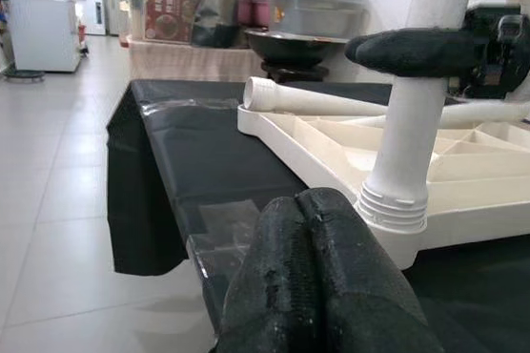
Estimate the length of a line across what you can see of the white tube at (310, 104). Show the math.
Real span ≈ 18.2 cm
Endpoints: (244, 92), (362, 115)
Span in pixels = √((362 − 244)² + (115 − 92)²) = 120 px
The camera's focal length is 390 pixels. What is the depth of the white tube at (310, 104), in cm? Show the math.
Distance from the camera = focal length × real span / span in pixels = 390 × 18.2 / 120 = 59.1 cm
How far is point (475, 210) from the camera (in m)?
0.326
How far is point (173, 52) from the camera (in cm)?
147.1
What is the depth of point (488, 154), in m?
0.456
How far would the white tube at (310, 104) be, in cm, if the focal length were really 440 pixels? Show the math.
Distance from the camera = focal length × real span / span in pixels = 440 × 18.2 / 120 = 66.7 cm
